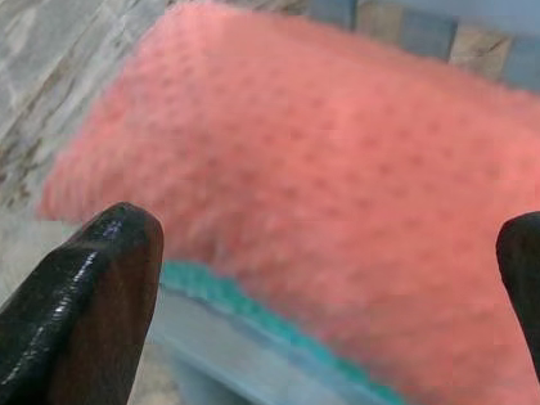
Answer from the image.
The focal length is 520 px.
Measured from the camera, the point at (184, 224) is 0.355 meters away.
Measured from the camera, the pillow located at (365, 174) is 0.314 meters away.
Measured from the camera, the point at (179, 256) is 0.374 meters away.
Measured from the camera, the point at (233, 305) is 0.427 meters away.
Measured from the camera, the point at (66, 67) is 1.197 meters away.
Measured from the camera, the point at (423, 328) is 0.290 meters away.
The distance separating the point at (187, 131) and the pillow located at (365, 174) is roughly 0.129 meters.
